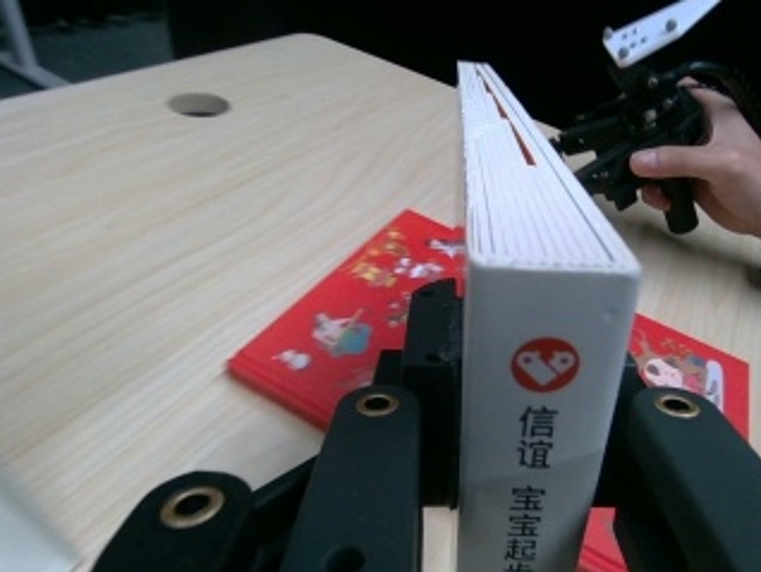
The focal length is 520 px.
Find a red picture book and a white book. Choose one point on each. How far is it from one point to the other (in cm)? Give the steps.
Red picture book: at (309, 357), depth ≈ 25.4 cm
White book: at (553, 269), depth ≈ 5.7 cm
Offset across the image ≈ 8.8 cm
Depth offset = 25.4 − 5.7 = 19.7 cm
Straight-line distance = √(offset across the image² + depth offset²) = √(8.8² + 19.7²) = 21.6 cm
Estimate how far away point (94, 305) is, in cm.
26.5
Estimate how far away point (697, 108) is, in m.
0.36
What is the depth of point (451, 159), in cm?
46.4
